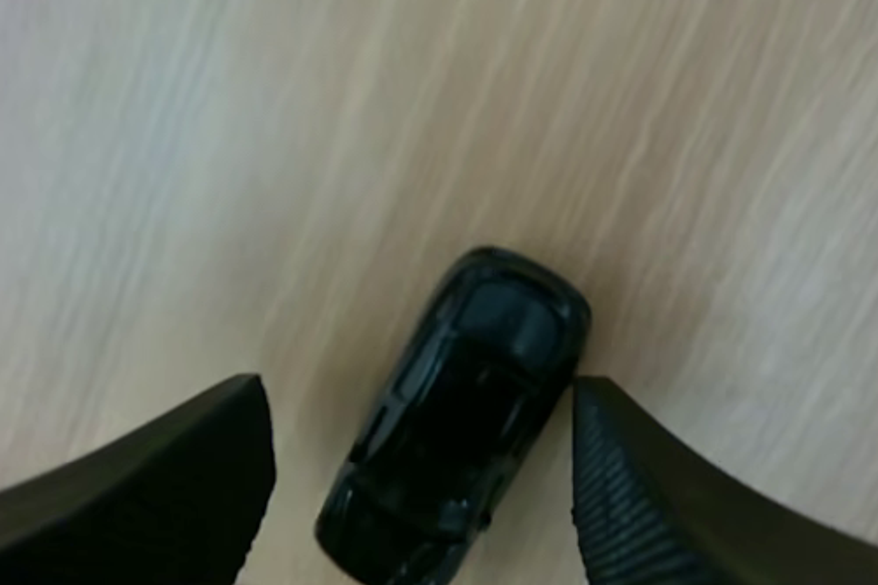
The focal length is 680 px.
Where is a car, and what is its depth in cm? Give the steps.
Position in the image: (461, 436)
Edge pixels: (363, 582), (542, 268)
Span in the image = √((542 − 363)² + (582 − 268)²) = 361 px
Real span ≈ 6.6 cm
Depth = focal length × real span ÷ span in the image = 680 × 6.6 ÷ 361 = 12.4 cm
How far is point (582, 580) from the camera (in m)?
0.139
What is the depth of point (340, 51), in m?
0.129
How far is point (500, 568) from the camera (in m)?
0.140
